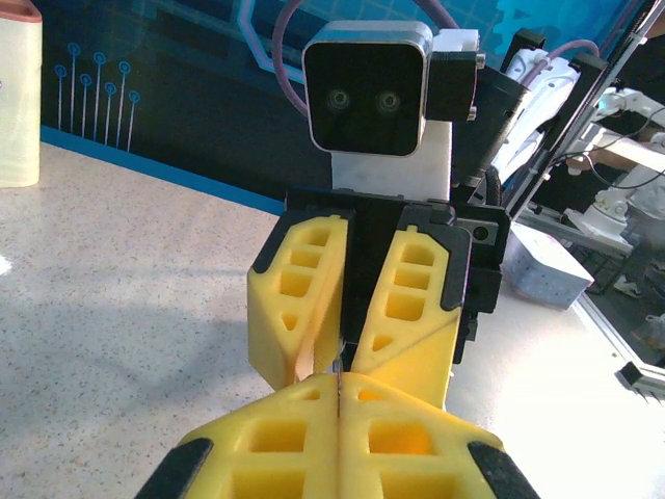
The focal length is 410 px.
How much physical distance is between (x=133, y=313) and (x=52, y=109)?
45.1 centimetres

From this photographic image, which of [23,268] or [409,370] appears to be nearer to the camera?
[409,370]

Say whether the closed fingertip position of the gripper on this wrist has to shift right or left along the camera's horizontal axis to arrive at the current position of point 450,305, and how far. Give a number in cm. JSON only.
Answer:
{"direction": "right", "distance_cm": 3.3}

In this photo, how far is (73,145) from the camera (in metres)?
0.643

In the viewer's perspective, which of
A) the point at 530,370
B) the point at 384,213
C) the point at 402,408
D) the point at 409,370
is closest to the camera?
the point at 402,408

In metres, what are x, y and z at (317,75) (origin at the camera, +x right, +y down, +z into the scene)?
(-0.005, -0.063, 0.146)

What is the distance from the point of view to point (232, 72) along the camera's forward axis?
2.034 ft

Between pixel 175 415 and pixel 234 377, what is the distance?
0.066 meters

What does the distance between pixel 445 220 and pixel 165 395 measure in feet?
1.023

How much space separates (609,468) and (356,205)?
527 mm

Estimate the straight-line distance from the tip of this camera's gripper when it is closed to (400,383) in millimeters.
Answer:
20

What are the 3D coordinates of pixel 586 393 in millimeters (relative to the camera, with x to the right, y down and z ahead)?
(370, 211, 583)

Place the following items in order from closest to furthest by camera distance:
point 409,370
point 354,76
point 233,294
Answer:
1. point 409,370
2. point 354,76
3. point 233,294

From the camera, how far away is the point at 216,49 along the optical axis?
1.978 ft

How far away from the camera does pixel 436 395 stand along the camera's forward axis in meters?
0.112

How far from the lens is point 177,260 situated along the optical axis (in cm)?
50.0

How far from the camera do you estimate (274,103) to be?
646mm

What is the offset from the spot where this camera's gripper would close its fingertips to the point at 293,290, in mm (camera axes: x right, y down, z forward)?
(-14, -21, 35)

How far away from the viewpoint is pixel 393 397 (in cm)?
7.7

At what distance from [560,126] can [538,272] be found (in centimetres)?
36.8

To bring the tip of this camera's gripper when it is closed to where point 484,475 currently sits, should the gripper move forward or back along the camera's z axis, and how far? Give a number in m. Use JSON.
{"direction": "back", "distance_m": 0.039}

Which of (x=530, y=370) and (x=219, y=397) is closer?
(x=219, y=397)

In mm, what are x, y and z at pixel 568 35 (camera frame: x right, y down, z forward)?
(371, -334, 627)

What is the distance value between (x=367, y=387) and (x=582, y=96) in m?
0.448

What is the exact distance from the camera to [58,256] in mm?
436

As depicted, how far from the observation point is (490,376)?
53.4 cm

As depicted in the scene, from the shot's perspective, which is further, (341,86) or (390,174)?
(390,174)
